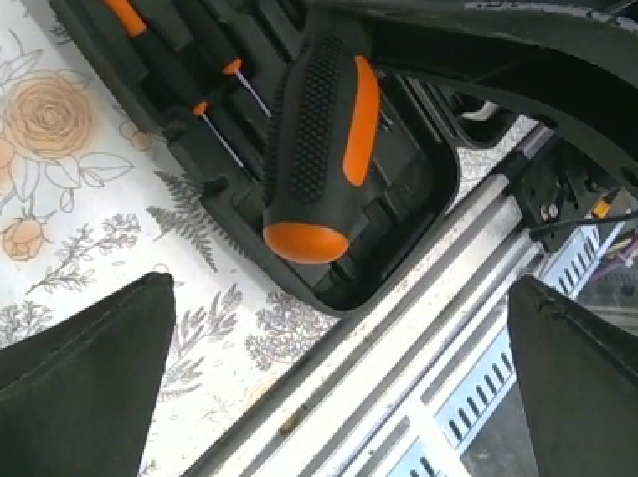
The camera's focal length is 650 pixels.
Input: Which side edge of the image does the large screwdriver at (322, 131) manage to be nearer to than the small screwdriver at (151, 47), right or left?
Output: right
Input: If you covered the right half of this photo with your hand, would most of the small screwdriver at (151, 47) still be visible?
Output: yes
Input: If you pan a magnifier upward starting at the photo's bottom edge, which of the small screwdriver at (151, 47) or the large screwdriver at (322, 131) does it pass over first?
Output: the large screwdriver
